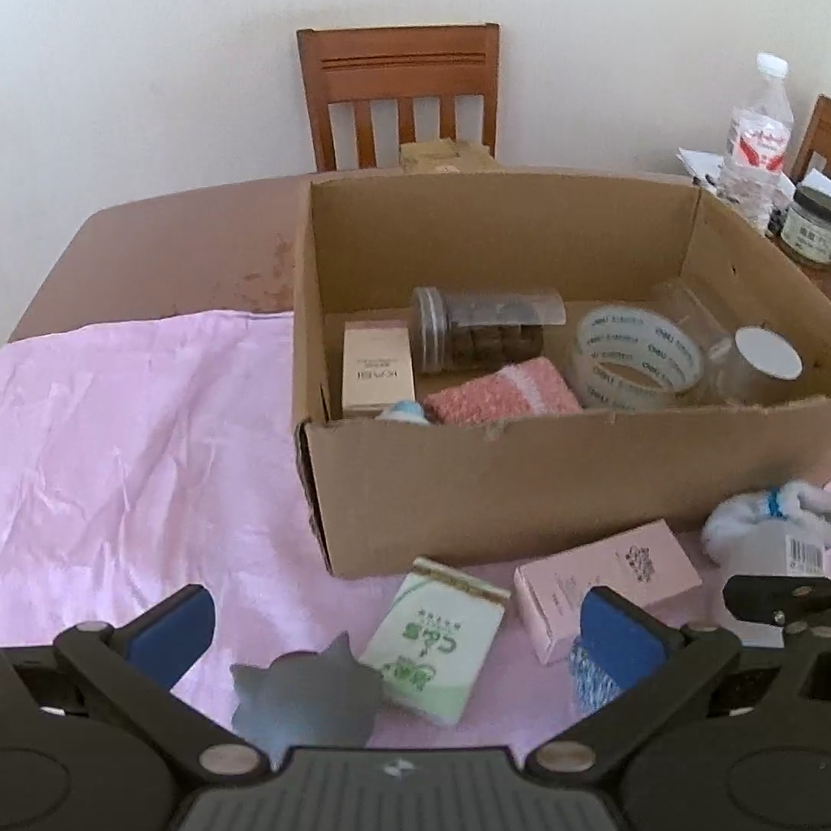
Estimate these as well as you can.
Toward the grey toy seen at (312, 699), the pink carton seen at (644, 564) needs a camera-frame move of 14cm to the left, 4cm down and 4cm back.
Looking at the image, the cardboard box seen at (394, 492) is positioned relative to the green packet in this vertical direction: up.
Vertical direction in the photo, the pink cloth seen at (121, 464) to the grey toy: down.
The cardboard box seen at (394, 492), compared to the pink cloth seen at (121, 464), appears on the right side in the image.
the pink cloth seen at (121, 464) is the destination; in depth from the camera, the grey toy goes farther
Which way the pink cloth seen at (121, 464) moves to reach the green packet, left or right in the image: right.
